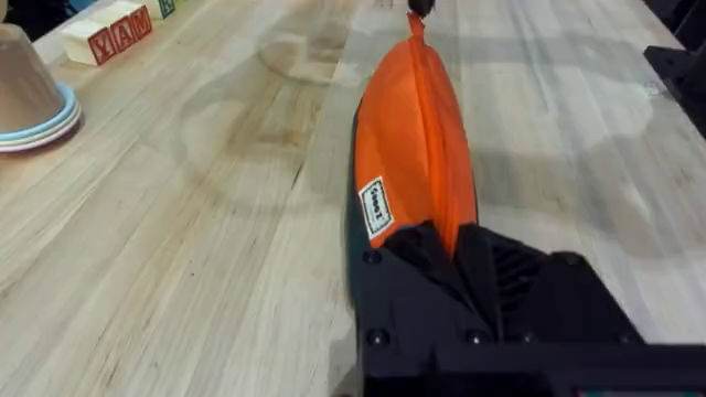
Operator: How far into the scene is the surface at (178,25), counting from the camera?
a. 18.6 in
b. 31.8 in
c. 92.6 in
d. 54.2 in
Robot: a
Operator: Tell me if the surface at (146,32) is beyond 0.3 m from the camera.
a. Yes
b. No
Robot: a
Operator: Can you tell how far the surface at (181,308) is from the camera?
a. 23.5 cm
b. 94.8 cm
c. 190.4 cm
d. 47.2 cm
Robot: a
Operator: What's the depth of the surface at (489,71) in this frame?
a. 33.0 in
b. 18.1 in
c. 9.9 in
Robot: b
